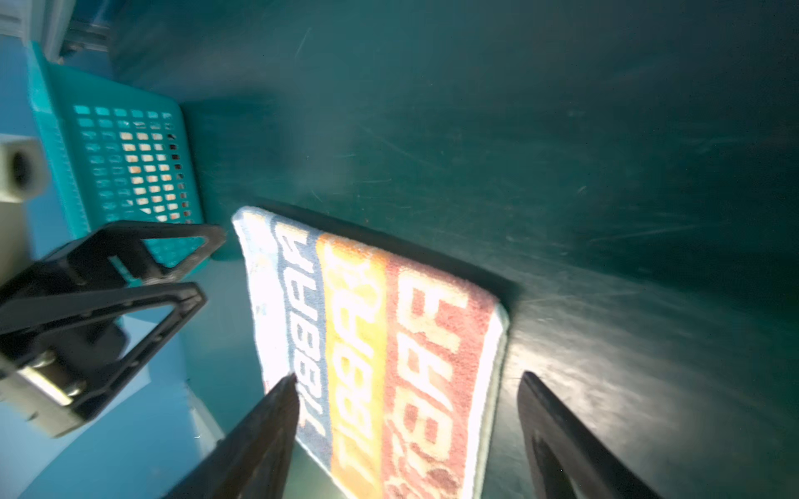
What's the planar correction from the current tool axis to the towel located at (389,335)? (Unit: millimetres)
left: 5 mm / down: 44 mm
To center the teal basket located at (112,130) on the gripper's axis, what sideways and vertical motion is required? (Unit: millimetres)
left: 277 mm / up: 49 mm
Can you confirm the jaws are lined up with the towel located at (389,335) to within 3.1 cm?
no
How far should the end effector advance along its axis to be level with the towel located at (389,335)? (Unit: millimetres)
about 68 mm
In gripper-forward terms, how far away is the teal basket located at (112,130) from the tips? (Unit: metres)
about 0.226 m
